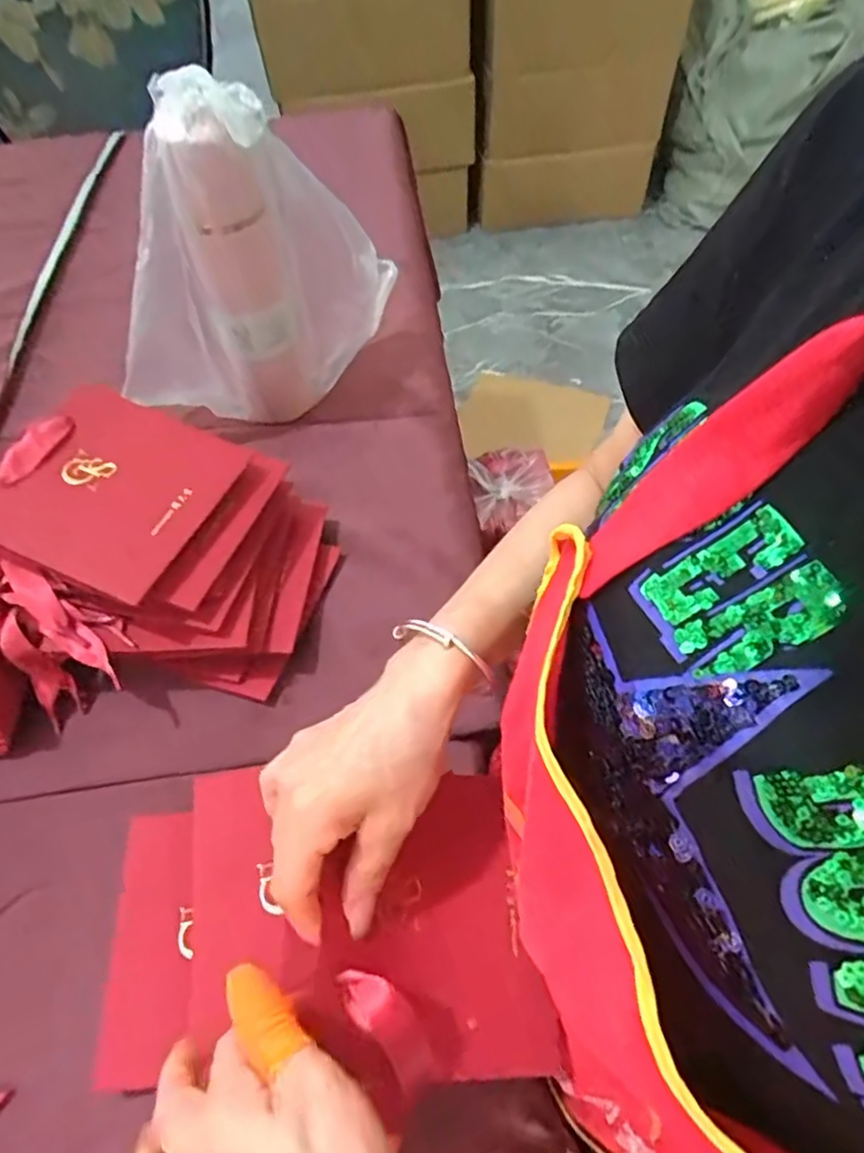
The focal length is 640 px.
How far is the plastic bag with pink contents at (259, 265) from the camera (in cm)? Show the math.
Edges: (245, 85), (247, 422)
Actual size ~ 27.1 cm
Size in the image = sqrt((247 - 245)**2 + (422 - 85)**2) = 337 px
Depth = focal length * actual size / size in the image = 640 * 27.1 / 337 = 51.5 cm
